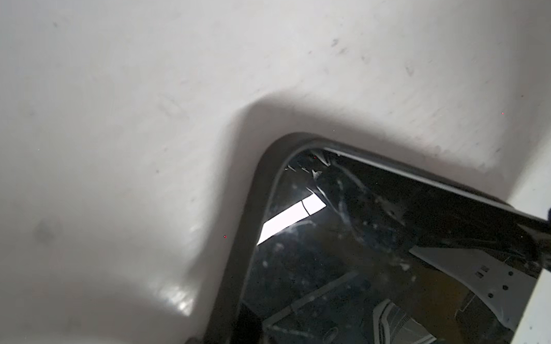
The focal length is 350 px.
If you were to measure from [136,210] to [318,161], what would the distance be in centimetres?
4.7

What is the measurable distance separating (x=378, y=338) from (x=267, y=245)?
5.9cm

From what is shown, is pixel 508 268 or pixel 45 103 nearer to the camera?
pixel 45 103

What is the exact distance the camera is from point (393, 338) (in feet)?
0.42

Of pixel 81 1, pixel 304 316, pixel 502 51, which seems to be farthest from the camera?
pixel 502 51

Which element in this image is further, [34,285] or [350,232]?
[350,232]

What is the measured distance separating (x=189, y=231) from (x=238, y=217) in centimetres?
1.4

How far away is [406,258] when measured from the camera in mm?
122

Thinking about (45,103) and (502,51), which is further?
(502,51)

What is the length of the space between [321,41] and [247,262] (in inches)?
2.29

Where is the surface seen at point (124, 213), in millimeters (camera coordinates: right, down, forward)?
(-35, 9, 77)

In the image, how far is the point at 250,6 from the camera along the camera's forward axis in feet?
0.27

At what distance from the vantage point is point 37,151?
0.06 m

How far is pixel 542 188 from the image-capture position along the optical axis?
0.19 meters

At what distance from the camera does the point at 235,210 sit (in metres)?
0.09

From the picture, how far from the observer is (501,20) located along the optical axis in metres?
0.14

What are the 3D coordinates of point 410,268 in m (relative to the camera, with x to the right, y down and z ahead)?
(0.043, 0.029, 0.124)

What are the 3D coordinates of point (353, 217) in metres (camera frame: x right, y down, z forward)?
(0.021, 0.012, 0.105)

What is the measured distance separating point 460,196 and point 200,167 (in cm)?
9.1

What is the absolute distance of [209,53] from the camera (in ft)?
0.26

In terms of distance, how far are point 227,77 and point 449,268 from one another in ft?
0.34

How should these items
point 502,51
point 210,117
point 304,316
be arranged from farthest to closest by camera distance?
point 502,51
point 304,316
point 210,117

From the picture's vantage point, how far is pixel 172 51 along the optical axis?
73mm
